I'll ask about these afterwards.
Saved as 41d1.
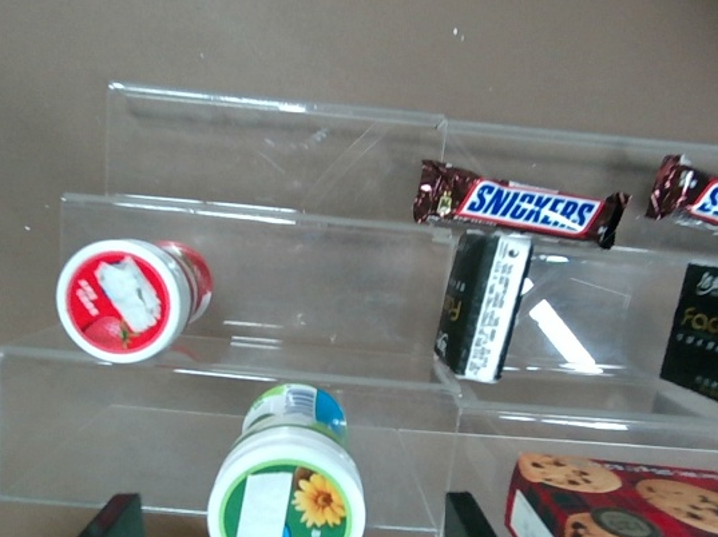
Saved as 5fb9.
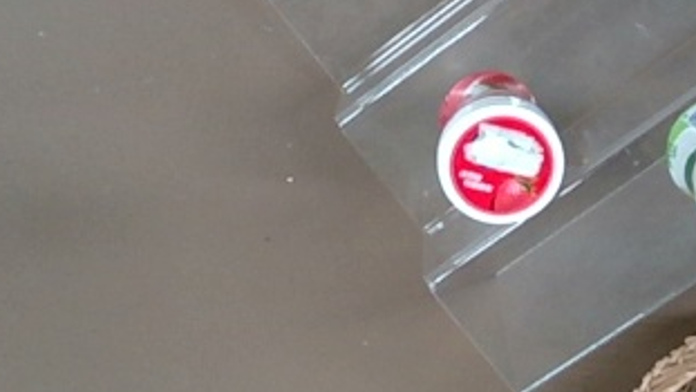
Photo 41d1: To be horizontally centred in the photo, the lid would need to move right.
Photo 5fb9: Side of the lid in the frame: right.
